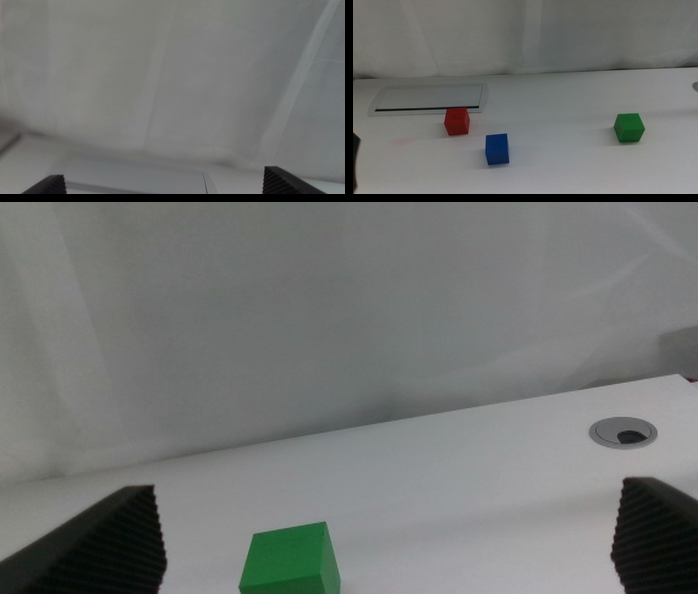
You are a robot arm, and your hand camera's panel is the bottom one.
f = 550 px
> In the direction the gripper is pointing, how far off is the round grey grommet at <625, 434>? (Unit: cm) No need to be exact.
35 centimeters
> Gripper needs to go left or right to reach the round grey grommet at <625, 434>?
right
